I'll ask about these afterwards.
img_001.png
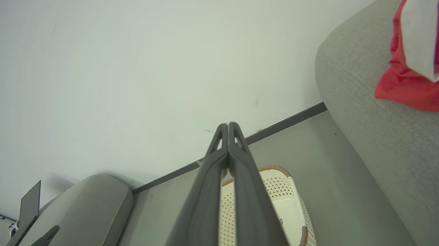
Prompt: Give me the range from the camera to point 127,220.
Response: 1.014 m

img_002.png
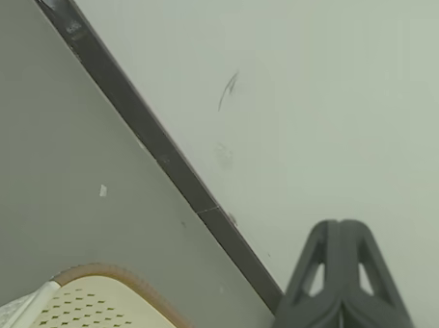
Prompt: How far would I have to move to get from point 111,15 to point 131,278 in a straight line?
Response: 0.341 m

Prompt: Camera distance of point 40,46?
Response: 0.635 m

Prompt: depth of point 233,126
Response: 0.643 m

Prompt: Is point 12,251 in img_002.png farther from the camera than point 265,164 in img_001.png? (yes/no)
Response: No

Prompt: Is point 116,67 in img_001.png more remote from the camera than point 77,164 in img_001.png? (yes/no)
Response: No

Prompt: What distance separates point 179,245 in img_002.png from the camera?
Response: 0.709 m

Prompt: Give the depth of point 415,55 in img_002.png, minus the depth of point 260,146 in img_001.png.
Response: -0.247 m

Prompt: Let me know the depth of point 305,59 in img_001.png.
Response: 0.515 m

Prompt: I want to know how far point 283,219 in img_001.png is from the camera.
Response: 0.477 m

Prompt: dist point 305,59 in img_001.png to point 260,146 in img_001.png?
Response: 0.383 m

